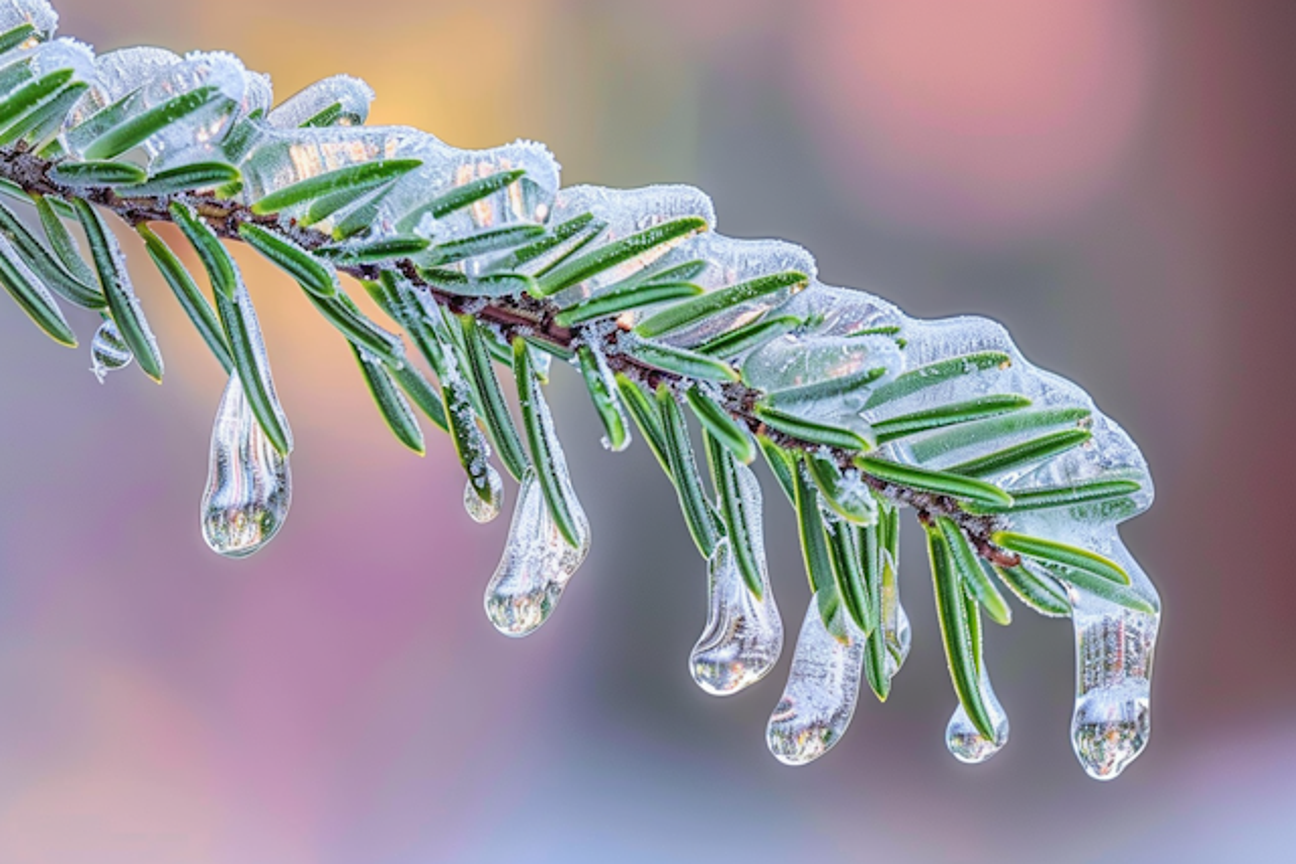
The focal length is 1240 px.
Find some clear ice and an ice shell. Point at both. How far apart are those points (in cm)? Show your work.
Clear ice: at (1112, 678), depth ~ 10.8 cm
Ice shell: at (241, 480), depth ~ 11.2 cm
Gap across the image ~ 7.9 cm
Depth gap = 11.2 - 10.8 = 0.4 cm
Straight-line distance = sqrt(gap across the image**2 + depth gap**2) = sqrt(7.9**2 + 0.4**2) = 7.9 cm
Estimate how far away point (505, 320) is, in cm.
10.1
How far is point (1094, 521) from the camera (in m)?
0.104
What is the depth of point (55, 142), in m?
0.096
